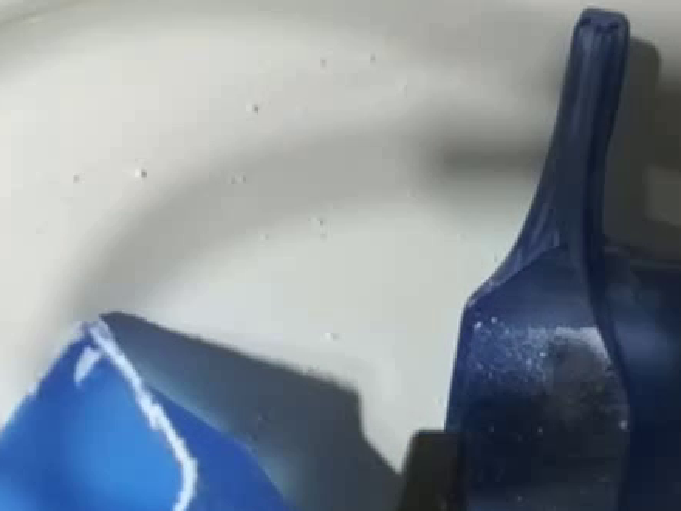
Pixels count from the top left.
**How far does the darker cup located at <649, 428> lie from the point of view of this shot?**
20.0 centimetres

